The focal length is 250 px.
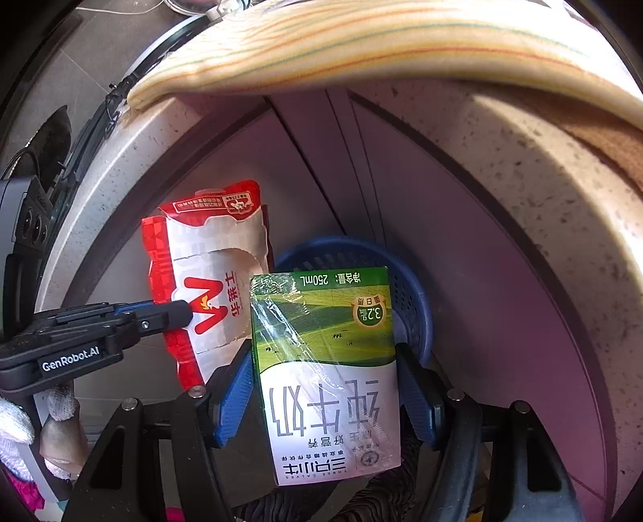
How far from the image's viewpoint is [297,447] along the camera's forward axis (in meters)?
0.094

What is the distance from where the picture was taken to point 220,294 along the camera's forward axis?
0.154 m

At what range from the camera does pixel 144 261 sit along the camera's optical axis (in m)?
0.223

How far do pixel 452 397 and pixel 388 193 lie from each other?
0.638 ft

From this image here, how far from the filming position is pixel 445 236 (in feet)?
0.523

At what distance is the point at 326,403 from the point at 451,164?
125mm

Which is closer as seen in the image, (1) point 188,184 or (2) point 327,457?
(2) point 327,457

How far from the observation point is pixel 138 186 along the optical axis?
0.503 ft

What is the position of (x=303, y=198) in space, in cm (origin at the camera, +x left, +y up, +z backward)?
(2.3, 9.2, -27.8)

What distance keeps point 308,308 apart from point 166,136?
15.8 centimetres

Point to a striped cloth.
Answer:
(362, 40)

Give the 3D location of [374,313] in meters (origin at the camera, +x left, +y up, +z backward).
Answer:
(-0.023, -0.016, -0.109)

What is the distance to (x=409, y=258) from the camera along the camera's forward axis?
29.7 cm

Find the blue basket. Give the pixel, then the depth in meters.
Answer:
(414, 297), 0.257 meters

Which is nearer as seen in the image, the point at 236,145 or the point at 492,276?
the point at 492,276

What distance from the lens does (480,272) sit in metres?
0.134

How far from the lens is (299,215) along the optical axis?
0.983 feet

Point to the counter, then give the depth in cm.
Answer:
(523,181), 4.7 cm

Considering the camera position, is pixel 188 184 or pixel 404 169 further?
pixel 188 184

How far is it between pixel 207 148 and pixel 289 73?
0.134m
